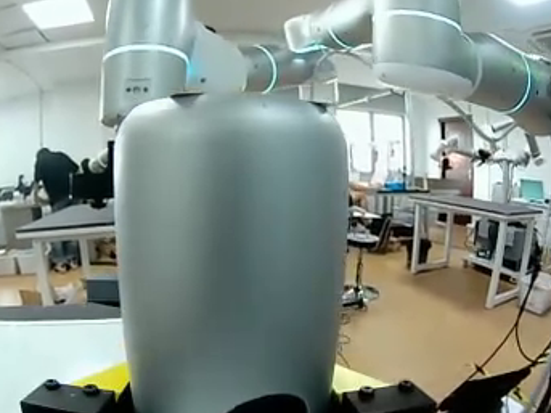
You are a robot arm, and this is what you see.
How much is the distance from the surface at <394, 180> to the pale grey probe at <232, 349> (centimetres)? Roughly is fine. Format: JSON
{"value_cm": 455}
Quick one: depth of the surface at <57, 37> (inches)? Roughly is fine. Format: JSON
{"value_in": 111}
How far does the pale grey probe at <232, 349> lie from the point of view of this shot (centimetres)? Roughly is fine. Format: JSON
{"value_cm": 7}
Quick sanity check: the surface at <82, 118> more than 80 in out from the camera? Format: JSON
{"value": true}
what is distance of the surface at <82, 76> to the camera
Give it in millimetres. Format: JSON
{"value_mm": 4137}
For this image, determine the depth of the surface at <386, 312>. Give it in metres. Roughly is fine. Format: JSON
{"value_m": 2.30}
